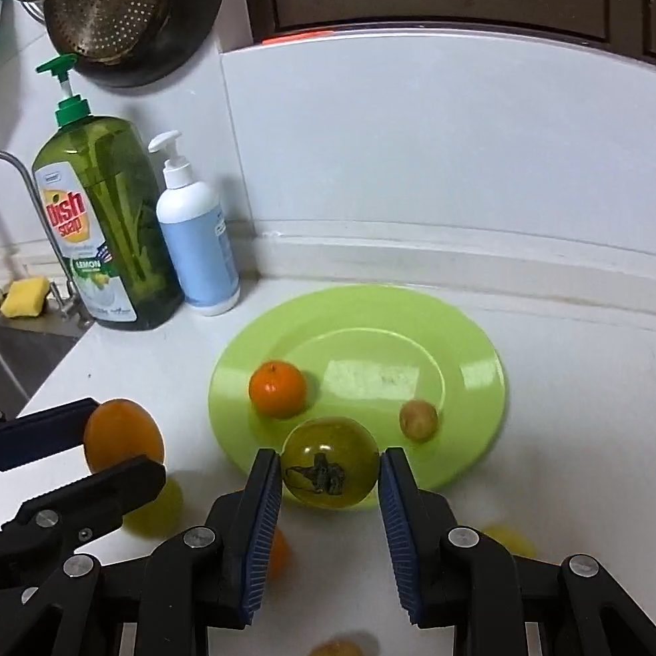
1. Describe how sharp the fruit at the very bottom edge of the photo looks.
Somewhat blurry
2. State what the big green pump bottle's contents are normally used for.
They are normally used for washing dishes.
3. Which is nearer in depth, the lime-green plate at 391,317 or the green tomato at 329,468?
the green tomato
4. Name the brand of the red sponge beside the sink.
The sponge is yellow; no brand is visible.
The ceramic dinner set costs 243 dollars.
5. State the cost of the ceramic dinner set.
243 dollars
